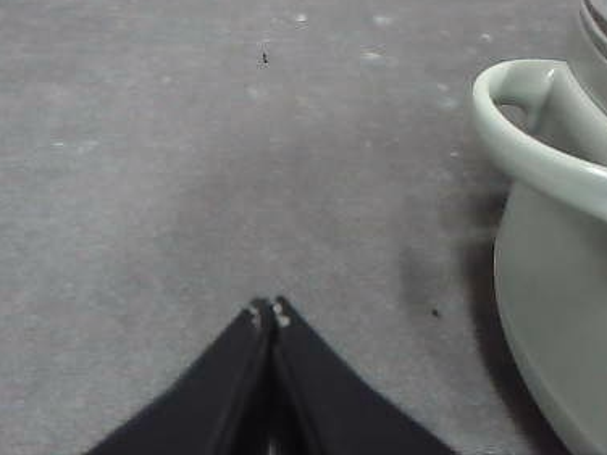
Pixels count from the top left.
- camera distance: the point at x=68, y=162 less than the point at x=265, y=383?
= no
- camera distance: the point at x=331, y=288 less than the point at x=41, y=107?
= yes
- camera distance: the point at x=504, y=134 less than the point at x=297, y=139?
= yes
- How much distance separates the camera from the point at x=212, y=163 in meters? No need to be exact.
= 0.39
